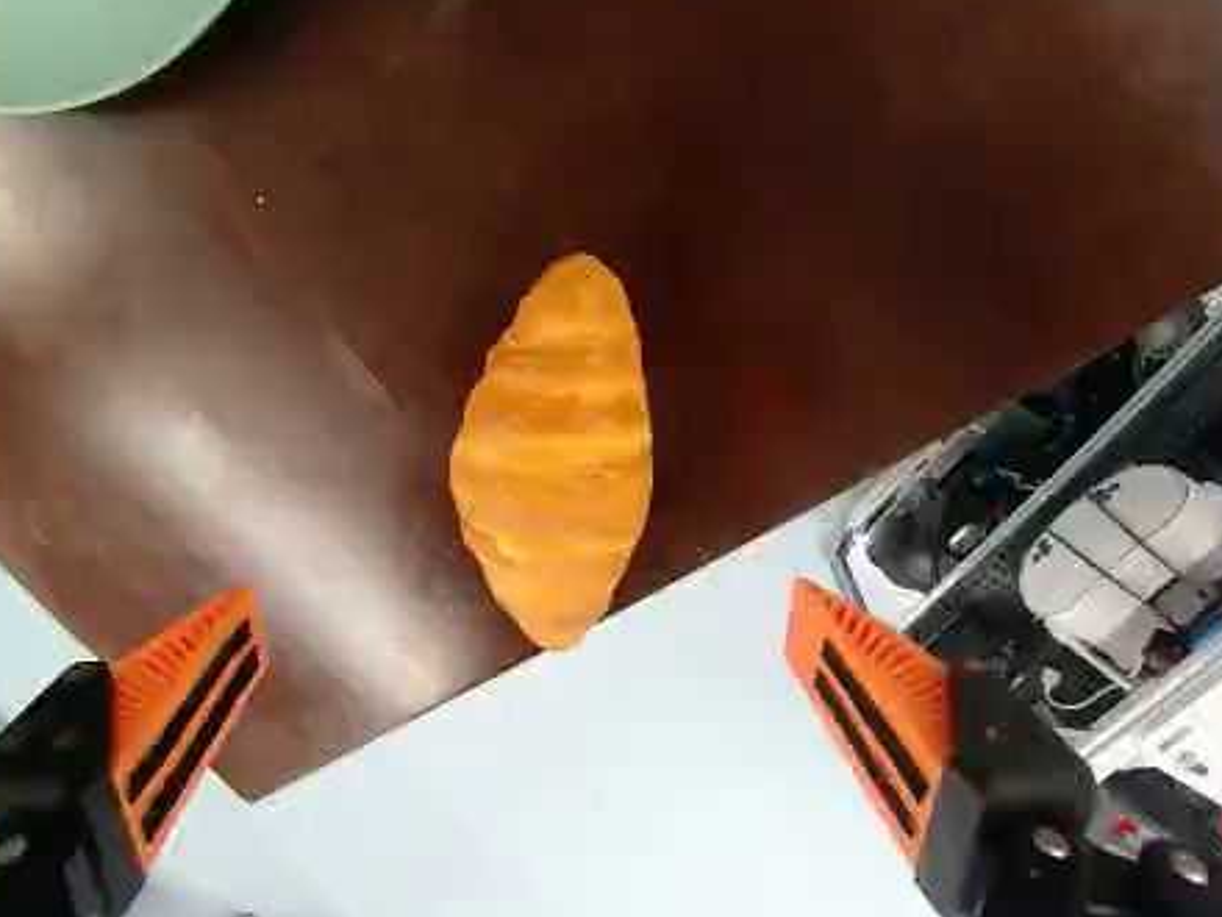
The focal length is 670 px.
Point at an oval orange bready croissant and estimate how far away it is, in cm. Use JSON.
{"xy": [548, 468], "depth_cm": 20.4}
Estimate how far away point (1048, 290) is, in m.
0.196
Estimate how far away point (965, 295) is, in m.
0.202
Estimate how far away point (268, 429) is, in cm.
27.0
